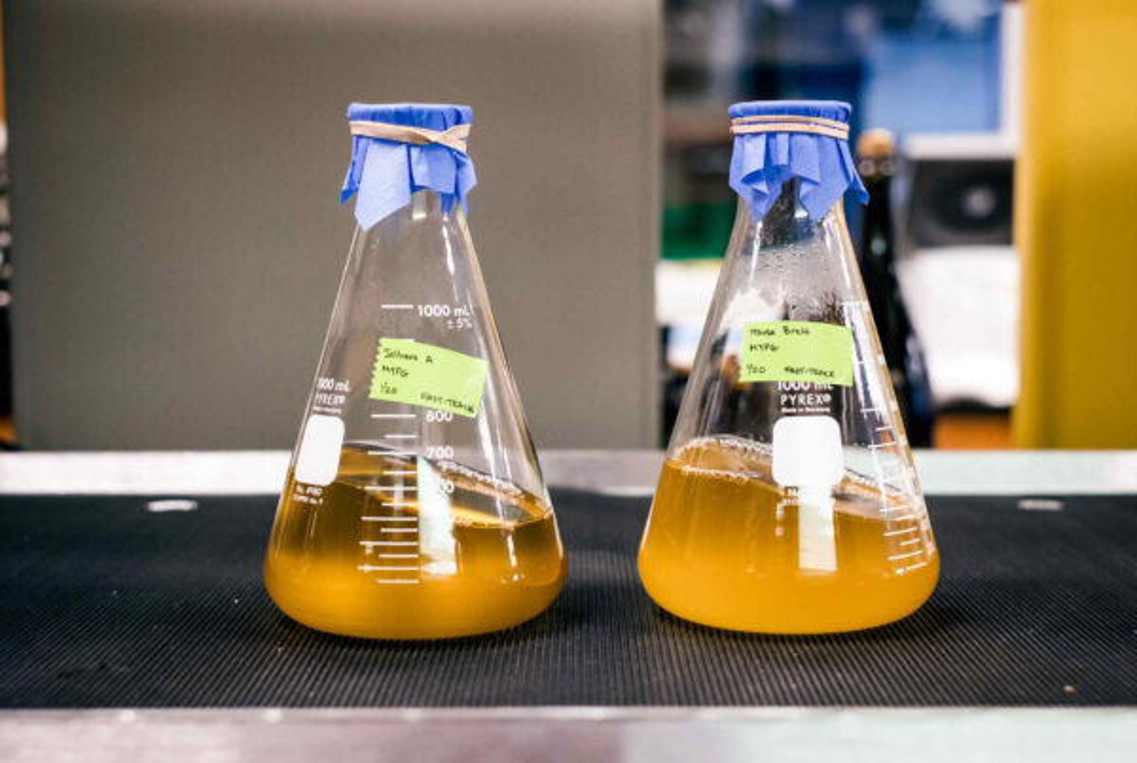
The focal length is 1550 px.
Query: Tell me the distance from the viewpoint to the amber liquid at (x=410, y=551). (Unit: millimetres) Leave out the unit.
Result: 644
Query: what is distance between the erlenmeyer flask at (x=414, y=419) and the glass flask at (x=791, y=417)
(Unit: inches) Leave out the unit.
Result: 6.4
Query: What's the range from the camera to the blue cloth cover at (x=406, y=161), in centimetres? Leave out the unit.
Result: 64.2
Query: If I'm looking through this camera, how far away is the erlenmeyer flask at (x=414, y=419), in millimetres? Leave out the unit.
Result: 669
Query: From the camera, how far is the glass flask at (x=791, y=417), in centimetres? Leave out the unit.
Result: 66.6
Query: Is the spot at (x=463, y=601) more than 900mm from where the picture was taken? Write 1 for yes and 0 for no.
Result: 0
